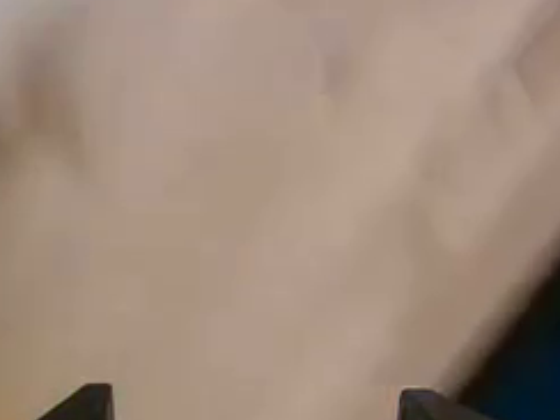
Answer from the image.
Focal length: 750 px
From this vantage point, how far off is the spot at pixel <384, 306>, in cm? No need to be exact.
32 cm

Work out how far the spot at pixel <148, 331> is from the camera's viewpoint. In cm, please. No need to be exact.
26 cm

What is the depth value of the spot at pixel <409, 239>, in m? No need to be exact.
0.32 m

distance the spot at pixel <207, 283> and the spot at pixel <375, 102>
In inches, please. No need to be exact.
4 in

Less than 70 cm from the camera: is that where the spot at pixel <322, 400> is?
Yes

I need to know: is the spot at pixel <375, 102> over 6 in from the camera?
Yes

